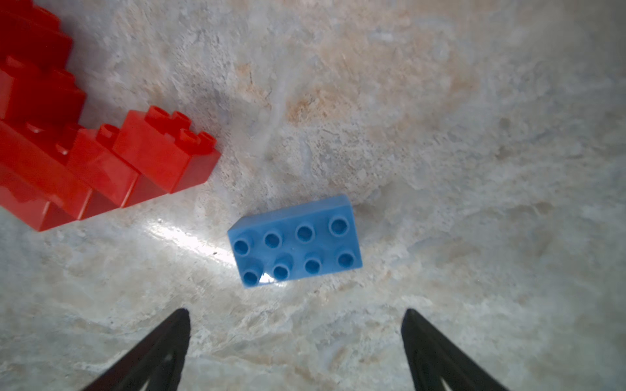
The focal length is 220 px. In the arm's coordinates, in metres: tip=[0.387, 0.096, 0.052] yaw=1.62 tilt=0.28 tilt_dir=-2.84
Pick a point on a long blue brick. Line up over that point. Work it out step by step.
Long blue brick: at (295, 241)
Spot straight below the gripper: (306, 271)
Offset right in the picture ≈ -0.005 m
Offset up in the picture ≈ 0.025 m
Picture right, in the arm's axes = (cos(yaw), sin(yaw)) = (cos(1.62), sin(1.62)) = (-0.049, 0.999)
Picture up, in the arm's axes = (-sin(yaw), cos(yaw)) = (-0.999, -0.049)
Move = offset right × picture right + offset up × picture up = -0.005 × (-0.049, 0.999) + 0.025 × (-0.999, -0.049) = (-0.025, -0.006) m
Target = tip + move = (0.387, 0.096) + (-0.025, -0.006) = (0.362, 0.090) m
Distance to move = √((-0.025)² + (-0.006)²) = 0.026 m
Lined up before moving (within 0.02 m)? 0.026 ≥ 0.02, so no
